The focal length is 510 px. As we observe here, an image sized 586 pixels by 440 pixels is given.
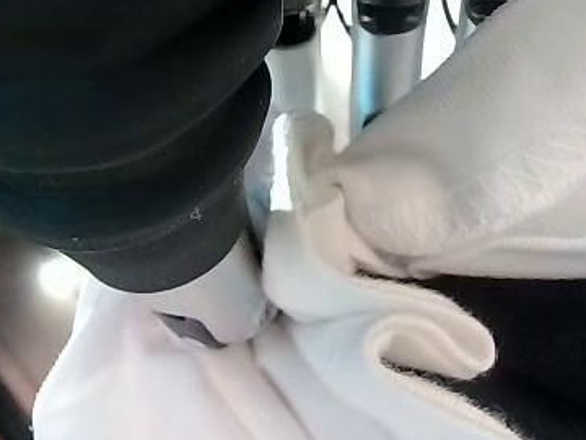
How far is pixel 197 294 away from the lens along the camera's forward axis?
7.9 centimetres

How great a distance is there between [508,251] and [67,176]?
2.34 inches

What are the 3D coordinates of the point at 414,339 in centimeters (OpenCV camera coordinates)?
(1.7, 1.7, 7.1)

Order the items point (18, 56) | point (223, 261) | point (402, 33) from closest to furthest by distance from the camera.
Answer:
point (18, 56) < point (223, 261) < point (402, 33)

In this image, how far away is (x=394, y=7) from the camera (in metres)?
0.111

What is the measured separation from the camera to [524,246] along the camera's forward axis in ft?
0.236

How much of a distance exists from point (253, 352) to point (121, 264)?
3.6 centimetres

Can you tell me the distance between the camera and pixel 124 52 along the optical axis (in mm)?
53

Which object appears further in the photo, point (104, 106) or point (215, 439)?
point (215, 439)

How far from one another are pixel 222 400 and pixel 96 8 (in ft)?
0.218

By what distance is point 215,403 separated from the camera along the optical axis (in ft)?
0.298

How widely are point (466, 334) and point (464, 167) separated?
25 mm

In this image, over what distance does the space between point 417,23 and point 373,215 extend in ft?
0.183

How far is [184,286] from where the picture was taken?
7.6 cm

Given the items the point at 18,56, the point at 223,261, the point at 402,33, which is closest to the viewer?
the point at 18,56

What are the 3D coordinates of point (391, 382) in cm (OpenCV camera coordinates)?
(1.4, 2.3, 7.1)

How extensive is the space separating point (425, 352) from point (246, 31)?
48 mm

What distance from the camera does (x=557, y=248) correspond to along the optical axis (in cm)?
7.1

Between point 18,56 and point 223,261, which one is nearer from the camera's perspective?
point 18,56

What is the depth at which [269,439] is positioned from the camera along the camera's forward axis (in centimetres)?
8.7

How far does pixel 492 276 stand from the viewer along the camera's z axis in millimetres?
76

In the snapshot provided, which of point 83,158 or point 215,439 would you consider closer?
point 83,158

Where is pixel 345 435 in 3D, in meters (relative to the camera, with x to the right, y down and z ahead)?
(0.009, 0.035, 0.080)
